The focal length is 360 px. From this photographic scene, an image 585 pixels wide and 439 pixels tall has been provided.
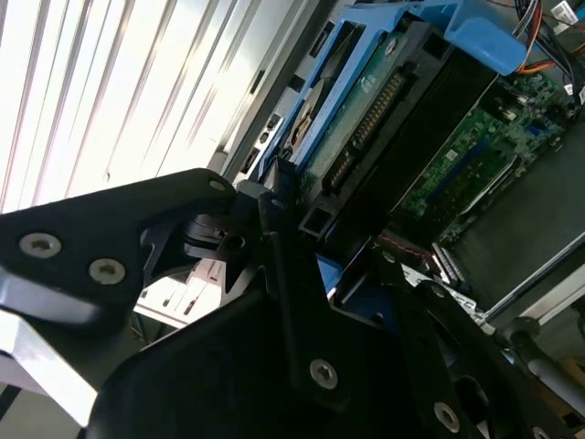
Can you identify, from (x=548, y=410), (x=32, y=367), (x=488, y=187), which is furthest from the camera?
(x=488, y=187)

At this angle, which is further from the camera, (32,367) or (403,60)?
(403,60)

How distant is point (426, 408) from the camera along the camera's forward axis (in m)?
0.070

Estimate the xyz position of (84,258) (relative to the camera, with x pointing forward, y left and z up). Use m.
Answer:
(0.071, 0.041, -0.008)

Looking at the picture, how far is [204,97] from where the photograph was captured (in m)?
0.451

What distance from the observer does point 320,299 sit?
0.086 m

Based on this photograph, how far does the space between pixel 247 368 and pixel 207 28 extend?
1.410ft

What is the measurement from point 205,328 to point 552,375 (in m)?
0.731

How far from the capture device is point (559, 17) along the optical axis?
35.3 cm

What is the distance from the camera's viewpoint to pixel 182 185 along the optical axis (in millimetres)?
105

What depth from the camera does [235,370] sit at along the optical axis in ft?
0.219

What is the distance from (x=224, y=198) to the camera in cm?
11.1

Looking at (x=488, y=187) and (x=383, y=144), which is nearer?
(x=383, y=144)

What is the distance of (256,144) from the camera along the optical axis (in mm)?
306

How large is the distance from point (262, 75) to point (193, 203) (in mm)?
378

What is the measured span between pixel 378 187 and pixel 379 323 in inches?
1.73

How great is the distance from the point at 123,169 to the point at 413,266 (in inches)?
15.68

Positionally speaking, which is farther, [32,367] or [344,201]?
[344,201]

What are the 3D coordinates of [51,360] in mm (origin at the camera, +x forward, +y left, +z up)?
(64, 43, -26)

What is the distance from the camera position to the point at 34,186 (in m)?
0.513

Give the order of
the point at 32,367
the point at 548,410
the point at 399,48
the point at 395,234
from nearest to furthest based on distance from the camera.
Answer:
1. the point at 32,367
2. the point at 548,410
3. the point at 399,48
4. the point at 395,234

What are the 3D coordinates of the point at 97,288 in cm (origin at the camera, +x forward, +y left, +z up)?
(6.7, 3.6, -1.3)

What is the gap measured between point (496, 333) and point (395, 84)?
28.05 inches
